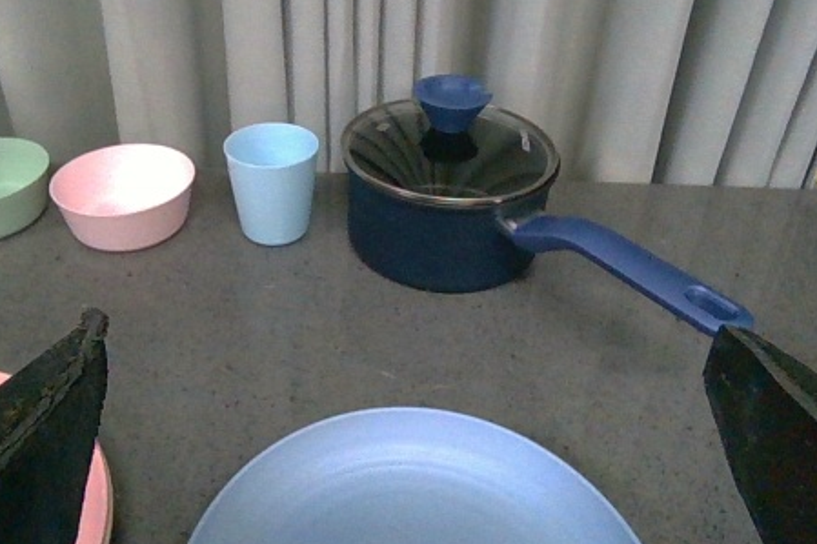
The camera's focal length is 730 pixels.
### left or right for the light blue plate at pixel 423,519
Tell me briefly.
Easy: right.

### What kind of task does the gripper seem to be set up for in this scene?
Handling or arranging kitchenware

### Along the approach vector, what's the offset from the TCP to the light blue plate at pixel 423,519? Tell me briefly.
Around 163 mm to go.

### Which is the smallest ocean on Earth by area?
The Arctic Ocean

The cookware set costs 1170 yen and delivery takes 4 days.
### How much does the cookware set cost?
1170 yen

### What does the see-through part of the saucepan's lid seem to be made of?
Clear glass

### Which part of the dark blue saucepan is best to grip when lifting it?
Its long handle

